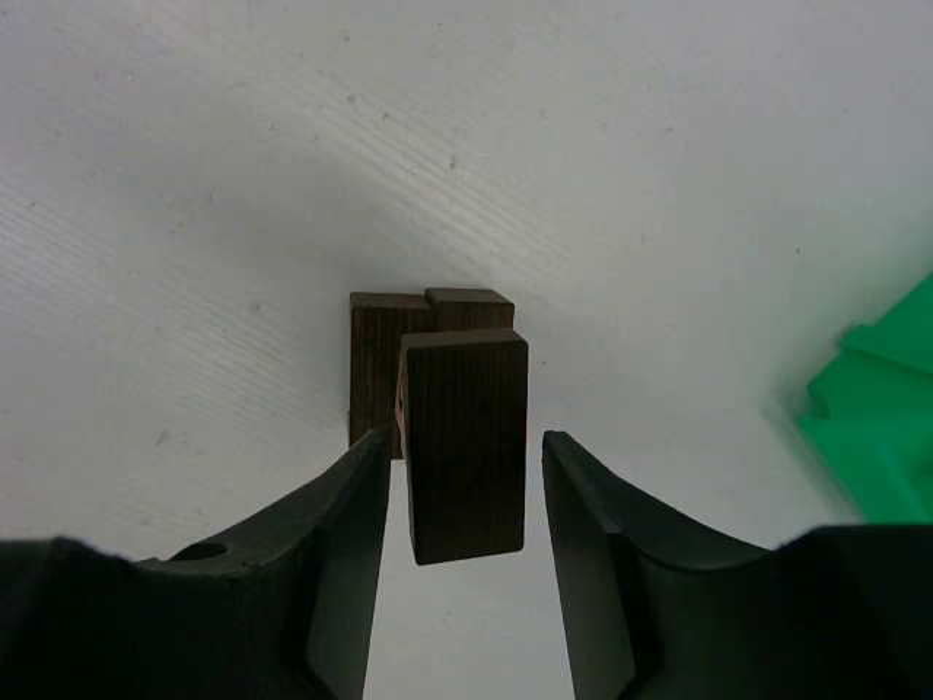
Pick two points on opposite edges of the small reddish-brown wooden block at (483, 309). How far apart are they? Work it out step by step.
Physical size ≈ 2.9 cm
Endpoints: (435, 309), (513, 309)
Size in pixels = 513 - 435 = 78 px
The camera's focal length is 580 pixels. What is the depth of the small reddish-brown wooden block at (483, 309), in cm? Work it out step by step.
Depth = focal length * physical size / size in pixels = 580 * 2.9 / 78 = 21.6 cm
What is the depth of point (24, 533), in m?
0.223
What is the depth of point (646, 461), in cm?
28.1
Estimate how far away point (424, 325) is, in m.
0.207
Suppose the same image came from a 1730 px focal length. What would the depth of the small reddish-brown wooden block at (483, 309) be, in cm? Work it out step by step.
Depth = focal length * physical size / size in pixels = 1730 * 2.9 / 78 = 64.3 cm
